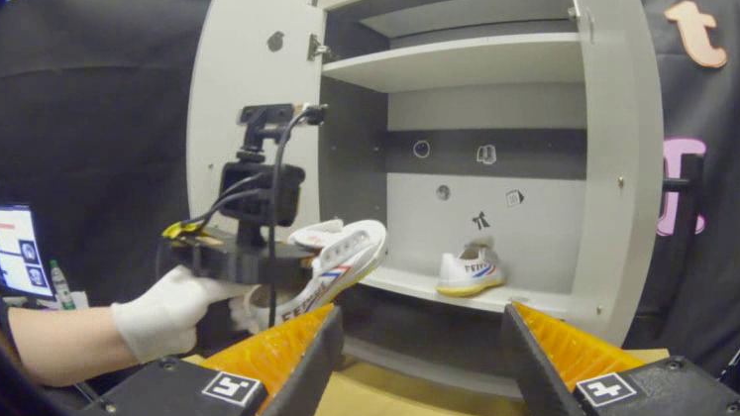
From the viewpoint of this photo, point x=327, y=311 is 15.2 centimeters away.
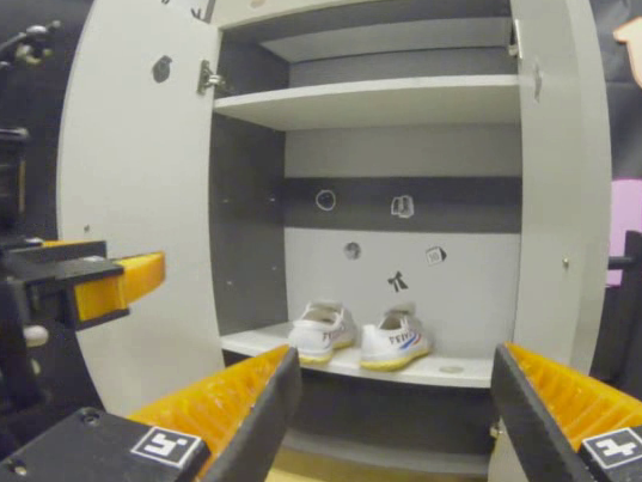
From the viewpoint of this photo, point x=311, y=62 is 75.5 centimeters away.
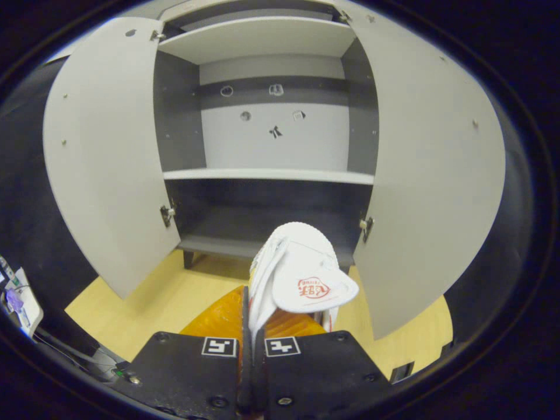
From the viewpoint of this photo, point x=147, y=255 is 31.6 centimeters away.
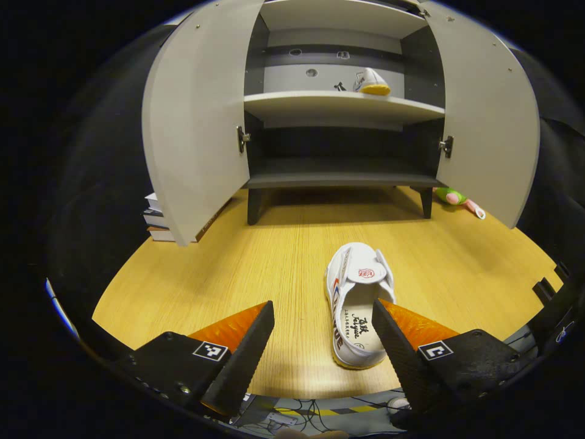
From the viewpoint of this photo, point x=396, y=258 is 31.7 centimeters away.
